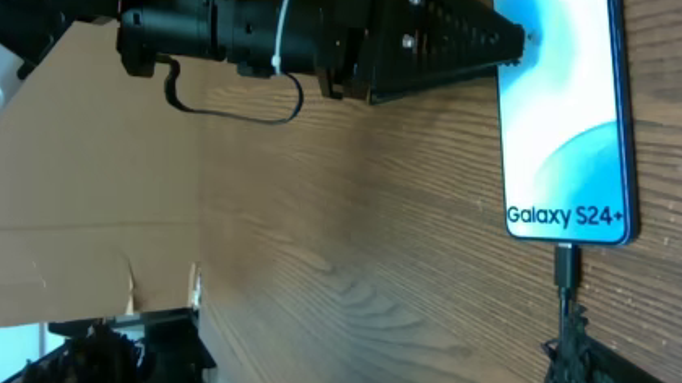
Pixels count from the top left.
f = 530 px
Q: What distance is pixel <72, 161> from the camera at? Reply in plain English.
A: Pixel <72, 161> appears at a camera distance of 78.4 centimetres.
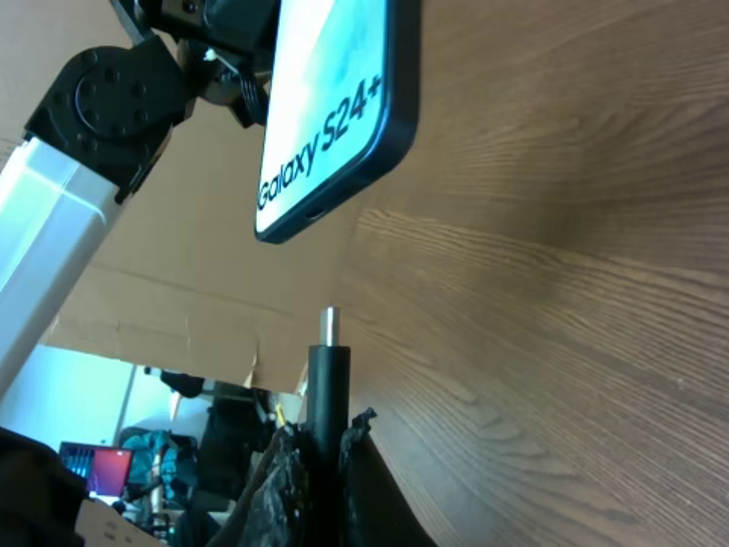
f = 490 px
Q: What distance is pixel <454, 359> from the camera at? Reply in plain English.
A: Pixel <454, 359> appears at a camera distance of 54.2 centimetres.
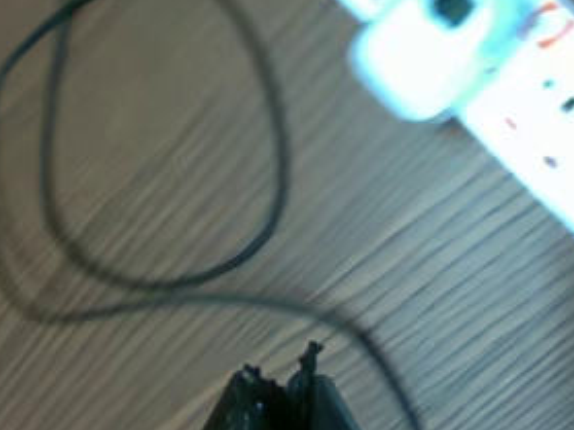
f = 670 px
Q: What distance is pixel <254, 258> from the camera at? Reply in plain English.
A: Pixel <254, 258> appears at a camera distance of 35.7 centimetres.
